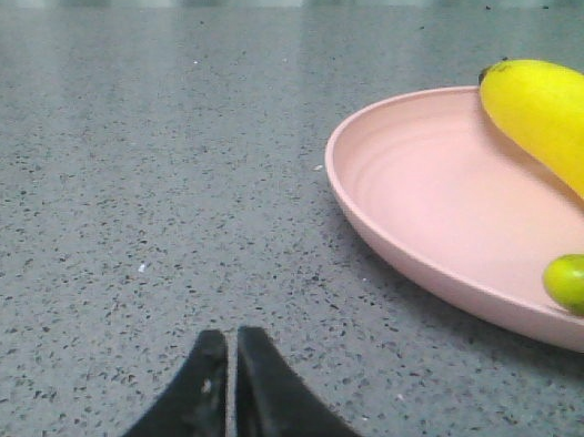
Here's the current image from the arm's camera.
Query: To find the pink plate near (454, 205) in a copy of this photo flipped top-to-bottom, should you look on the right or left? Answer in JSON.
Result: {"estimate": "right"}
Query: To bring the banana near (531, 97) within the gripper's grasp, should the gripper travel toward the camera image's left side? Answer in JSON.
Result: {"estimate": "no"}
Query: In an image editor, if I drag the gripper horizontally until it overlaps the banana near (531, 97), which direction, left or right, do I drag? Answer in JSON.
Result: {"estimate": "right"}
